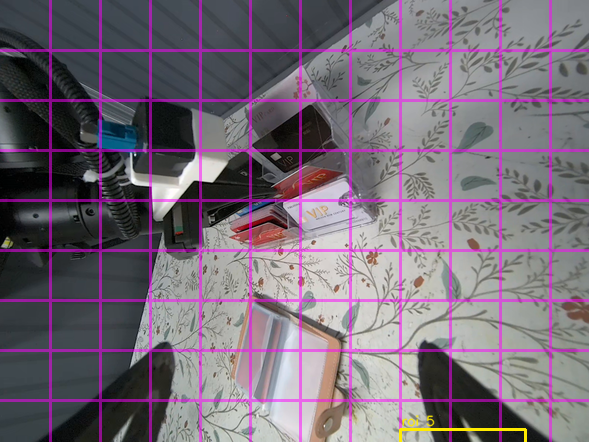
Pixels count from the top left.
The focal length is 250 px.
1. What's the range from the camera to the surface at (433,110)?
24.0 centimeters
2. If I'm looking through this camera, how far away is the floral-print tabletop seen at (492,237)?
18.6 centimeters
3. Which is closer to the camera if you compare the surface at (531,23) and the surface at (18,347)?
the surface at (531,23)
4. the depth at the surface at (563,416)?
14.4 centimeters
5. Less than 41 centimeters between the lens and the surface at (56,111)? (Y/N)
Y
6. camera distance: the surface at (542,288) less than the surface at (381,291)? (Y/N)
Y
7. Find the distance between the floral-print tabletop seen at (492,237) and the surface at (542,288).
4.1 centimeters
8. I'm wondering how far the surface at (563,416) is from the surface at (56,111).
36.4 centimeters
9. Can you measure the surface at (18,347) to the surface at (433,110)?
85.1 centimeters
